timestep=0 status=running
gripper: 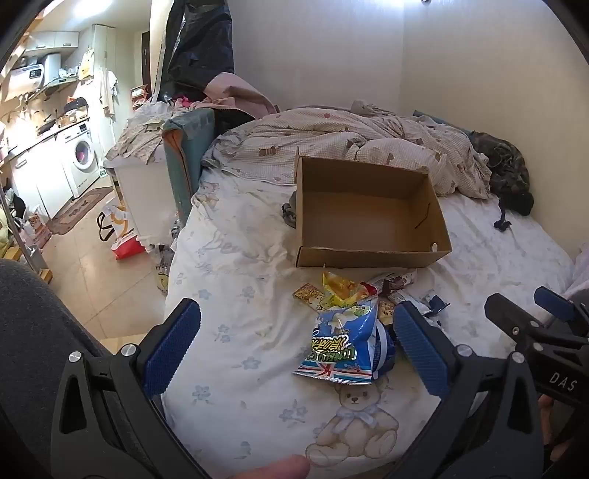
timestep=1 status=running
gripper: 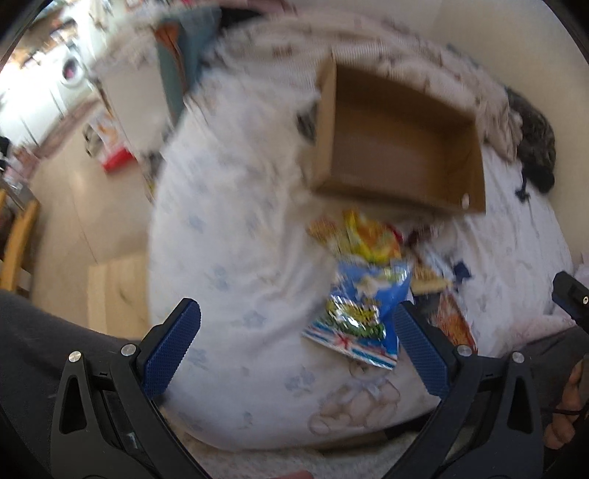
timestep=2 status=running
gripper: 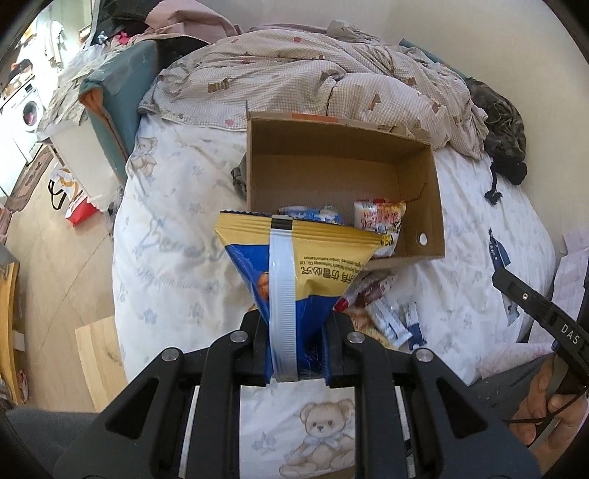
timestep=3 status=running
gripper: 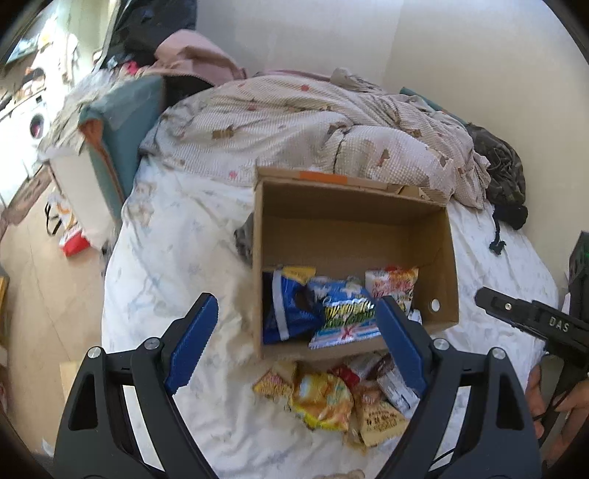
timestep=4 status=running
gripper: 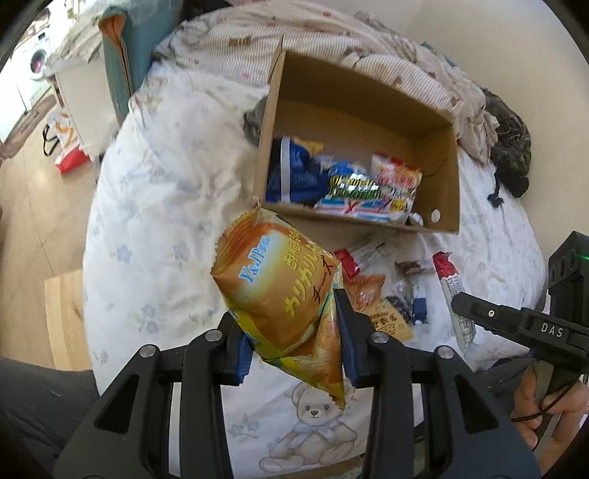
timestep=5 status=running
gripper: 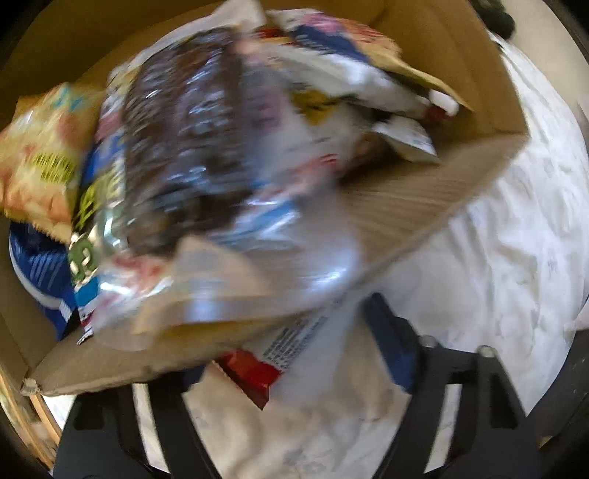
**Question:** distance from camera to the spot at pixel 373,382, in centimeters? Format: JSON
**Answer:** {"estimate_cm": 10.4}

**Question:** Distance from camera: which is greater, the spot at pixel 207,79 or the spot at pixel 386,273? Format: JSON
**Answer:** {"estimate": "spot at pixel 386,273"}

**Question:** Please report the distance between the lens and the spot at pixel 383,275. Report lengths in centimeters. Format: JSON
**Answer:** {"estimate_cm": 11.7}

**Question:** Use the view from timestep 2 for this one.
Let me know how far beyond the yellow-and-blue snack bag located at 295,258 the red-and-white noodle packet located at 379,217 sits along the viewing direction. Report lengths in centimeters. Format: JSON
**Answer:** {"estimate_cm": 23.2}

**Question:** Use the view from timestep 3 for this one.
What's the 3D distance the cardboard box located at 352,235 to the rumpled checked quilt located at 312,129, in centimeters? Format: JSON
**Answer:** {"estimate_cm": 31.4}

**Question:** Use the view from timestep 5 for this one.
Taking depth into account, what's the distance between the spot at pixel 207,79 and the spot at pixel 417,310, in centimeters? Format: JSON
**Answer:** {"estimate_cm": 15.0}

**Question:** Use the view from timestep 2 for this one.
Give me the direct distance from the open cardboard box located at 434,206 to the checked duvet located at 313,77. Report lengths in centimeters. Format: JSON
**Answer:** {"estimate_cm": 43.5}

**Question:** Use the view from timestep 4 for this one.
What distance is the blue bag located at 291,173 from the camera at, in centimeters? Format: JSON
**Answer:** {"estimate_cm": 23.9}

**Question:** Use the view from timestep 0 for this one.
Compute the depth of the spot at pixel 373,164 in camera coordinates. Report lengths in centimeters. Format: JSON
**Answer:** {"estimate_cm": 41.2}

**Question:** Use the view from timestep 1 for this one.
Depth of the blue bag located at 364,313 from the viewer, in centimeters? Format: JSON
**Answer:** {"estimate_cm": 20.2}

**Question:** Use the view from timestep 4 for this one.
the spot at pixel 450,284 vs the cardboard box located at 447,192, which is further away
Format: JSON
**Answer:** {"estimate": "cardboard box located at 447,192"}

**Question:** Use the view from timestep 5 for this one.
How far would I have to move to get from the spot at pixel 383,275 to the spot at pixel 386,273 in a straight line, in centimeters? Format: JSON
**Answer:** {"estimate_cm": 0.2}

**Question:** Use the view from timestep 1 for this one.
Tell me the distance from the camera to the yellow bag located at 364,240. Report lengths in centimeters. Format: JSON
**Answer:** {"estimate_cm": 24.5}

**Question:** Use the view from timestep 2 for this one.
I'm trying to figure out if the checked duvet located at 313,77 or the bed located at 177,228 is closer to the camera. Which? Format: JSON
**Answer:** {"estimate": "bed"}

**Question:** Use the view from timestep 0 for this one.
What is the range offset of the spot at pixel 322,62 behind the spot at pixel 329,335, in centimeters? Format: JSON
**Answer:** {"estimate_cm": 115.6}

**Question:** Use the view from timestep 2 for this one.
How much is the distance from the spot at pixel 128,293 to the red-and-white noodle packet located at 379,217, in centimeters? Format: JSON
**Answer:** {"estimate_cm": 40.1}

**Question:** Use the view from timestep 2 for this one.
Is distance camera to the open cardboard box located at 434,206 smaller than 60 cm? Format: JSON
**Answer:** {"estimate": true}

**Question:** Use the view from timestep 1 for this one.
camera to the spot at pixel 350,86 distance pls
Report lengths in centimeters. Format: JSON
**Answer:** {"estimate_cm": 29.4}

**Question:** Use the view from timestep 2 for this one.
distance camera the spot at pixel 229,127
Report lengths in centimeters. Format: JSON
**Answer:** {"estimate_cm": 48.4}

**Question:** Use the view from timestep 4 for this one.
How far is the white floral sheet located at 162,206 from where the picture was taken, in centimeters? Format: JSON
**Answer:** {"estimate_cm": 24.5}

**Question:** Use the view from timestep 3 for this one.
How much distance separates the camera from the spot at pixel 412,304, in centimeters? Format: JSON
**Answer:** {"estimate_cm": 35.2}

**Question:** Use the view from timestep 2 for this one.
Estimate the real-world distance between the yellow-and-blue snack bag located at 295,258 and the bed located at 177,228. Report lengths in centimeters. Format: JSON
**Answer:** {"estimate_cm": 31.4}

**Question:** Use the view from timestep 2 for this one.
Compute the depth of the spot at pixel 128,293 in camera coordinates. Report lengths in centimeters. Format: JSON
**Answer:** {"estimate_cm": 27.2}

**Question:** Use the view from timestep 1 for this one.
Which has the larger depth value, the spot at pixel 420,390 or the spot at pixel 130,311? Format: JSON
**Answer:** {"estimate": "spot at pixel 130,311"}

